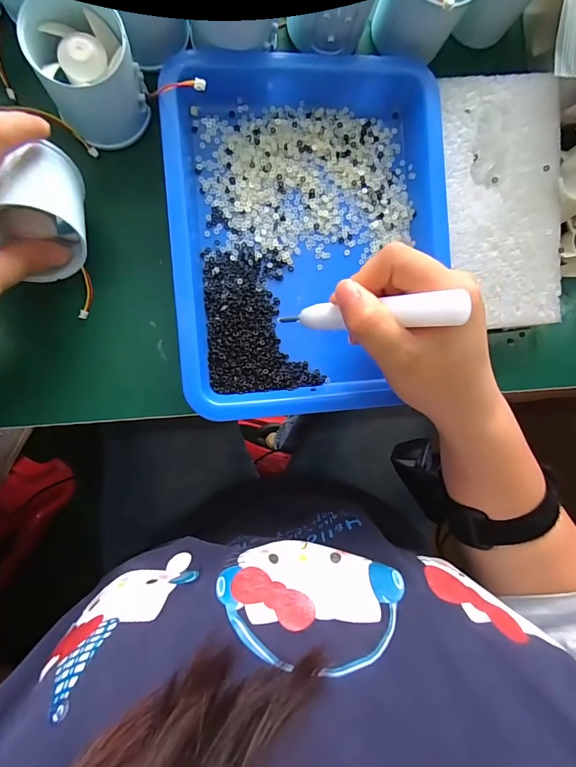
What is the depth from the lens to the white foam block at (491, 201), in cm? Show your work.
Edges: (498, 75), (511, 328)
True size parallel to the image plane: about 17.3 cm
Size in pixels = sqrt((511 - 498)^2 + (328 - 75)^2) = 253 px
Focal length: about 390 px
Depth = focal length * true size / size in pixels = 390 * 17.3 / 253 = 26.7 cm
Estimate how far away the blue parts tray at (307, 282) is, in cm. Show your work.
Edges: (304, 55), (304, 414)
True size parallel to the image plane: about 23.2 cm
Size in pixels = 414 - 55 = 359 px
Depth = focal length * true size / size in pixels = 390 * 23.2 / 359 = 25.2 cm
